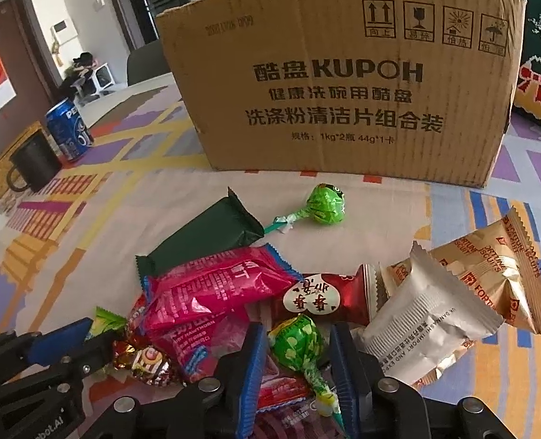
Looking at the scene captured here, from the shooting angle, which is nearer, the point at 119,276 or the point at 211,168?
the point at 119,276

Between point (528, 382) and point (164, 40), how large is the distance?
11.80 inches

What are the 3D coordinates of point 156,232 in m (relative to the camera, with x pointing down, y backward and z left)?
(0.009, -0.220, 0.093)

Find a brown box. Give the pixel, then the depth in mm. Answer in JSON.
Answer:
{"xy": [340, 86], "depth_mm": 159}

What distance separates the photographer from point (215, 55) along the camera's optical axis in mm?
166

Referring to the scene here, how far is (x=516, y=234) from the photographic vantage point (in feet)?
0.348

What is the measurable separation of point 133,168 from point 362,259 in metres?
0.285

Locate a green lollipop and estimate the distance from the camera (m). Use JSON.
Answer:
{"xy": [296, 343], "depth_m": 0.114}

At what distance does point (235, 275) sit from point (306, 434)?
0.081 m

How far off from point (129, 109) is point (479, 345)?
691mm

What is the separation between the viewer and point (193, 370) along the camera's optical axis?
0.111 meters

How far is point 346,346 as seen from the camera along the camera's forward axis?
0.291 feet

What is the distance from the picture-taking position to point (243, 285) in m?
0.133

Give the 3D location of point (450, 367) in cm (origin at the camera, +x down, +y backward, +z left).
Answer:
(6.9, -10.3, -8.4)

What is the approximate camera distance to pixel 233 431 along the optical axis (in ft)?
0.186

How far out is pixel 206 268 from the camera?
5.64 inches

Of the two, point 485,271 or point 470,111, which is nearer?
point 485,271

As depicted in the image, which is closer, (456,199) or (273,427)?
(273,427)

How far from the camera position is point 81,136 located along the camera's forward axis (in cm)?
41.7
